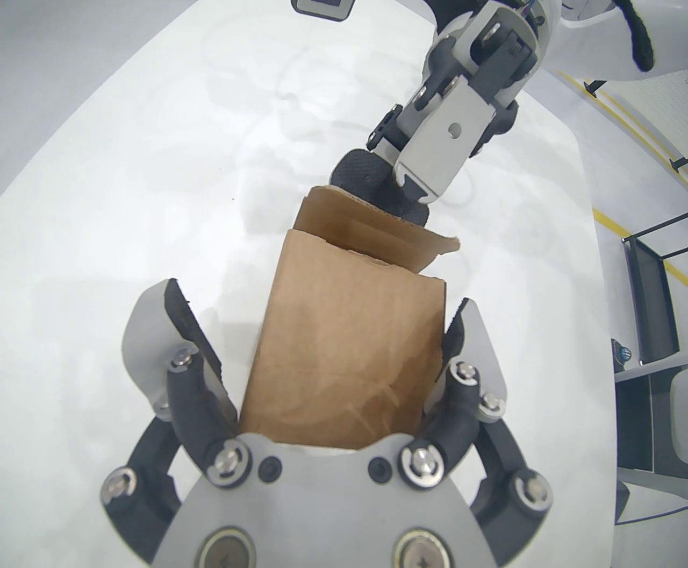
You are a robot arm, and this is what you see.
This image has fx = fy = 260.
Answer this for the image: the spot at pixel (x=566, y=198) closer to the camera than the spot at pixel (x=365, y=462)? No.
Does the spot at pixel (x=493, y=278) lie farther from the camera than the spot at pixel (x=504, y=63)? Yes.
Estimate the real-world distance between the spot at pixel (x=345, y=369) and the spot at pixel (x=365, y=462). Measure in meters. 0.043 metres.
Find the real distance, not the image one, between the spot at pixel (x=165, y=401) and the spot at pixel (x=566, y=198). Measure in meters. 0.515 metres.
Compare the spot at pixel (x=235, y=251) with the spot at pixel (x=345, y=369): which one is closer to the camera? The spot at pixel (x=345, y=369).
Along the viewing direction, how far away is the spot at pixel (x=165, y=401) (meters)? 0.076 metres.
